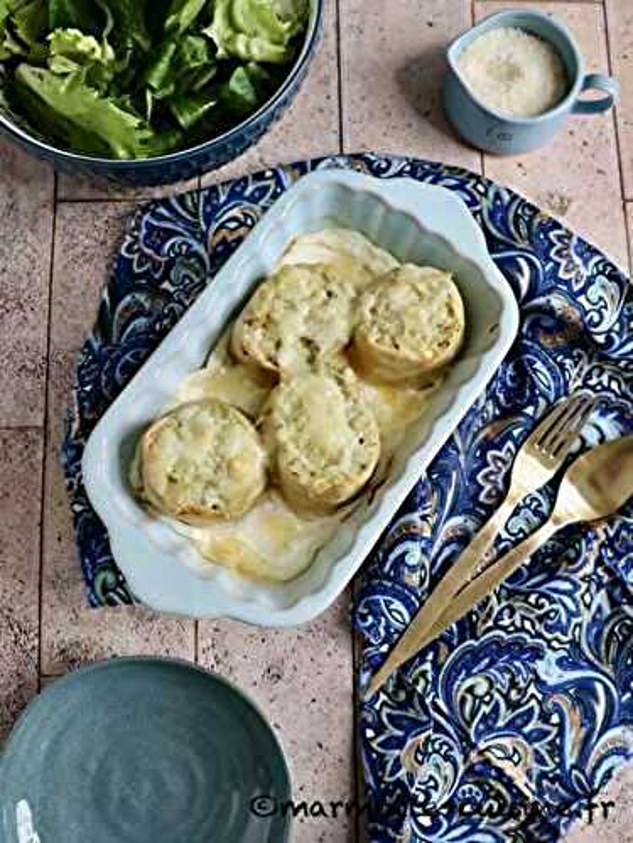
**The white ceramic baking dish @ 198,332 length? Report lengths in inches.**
The real-world length of the white ceramic baking dish @ 198,332 comes to approximately 10.4 in.

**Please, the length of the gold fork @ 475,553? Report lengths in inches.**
The real-world length of the gold fork @ 475,553 comes to approximately 8.1 in.

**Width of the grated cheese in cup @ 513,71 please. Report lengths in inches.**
The breadth of the grated cheese in cup @ 513,71 is about 2.5 in.

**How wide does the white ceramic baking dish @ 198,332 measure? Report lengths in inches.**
For the white ceramic baking dish @ 198,332, the width is 5.8 in.

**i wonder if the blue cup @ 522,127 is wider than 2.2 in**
yep

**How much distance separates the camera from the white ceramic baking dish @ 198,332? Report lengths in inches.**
The distance from the camera to the white ceramic baking dish @ 198,332 is 40.3 in.

